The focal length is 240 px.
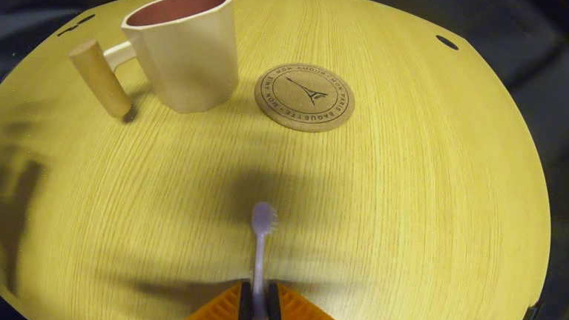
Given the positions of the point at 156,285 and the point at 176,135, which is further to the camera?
the point at 176,135

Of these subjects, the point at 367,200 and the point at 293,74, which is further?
the point at 293,74

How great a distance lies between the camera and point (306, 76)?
218mm

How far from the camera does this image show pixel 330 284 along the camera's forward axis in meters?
0.128

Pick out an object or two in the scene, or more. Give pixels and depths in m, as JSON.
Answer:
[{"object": "toothbrush", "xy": [260, 261], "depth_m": 0.130}, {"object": "coaster", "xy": [303, 98], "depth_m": 0.201}, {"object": "cup", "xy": [184, 51], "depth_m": 0.129}]

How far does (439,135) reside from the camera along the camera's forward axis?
20.0cm

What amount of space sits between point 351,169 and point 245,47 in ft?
0.626

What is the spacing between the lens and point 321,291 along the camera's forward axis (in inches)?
4.96

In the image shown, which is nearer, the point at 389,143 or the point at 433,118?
the point at 389,143

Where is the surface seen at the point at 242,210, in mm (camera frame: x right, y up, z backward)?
(-27, -37, -150)

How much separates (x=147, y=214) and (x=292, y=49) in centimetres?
23.7

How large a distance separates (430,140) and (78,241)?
12.62 inches

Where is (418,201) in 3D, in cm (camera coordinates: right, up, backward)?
(10.5, -3.2, -16.1)

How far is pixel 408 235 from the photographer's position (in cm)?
14.7

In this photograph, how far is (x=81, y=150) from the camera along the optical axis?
166mm

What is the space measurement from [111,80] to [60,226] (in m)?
0.146

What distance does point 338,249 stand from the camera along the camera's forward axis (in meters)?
0.140

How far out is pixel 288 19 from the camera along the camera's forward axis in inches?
11.34
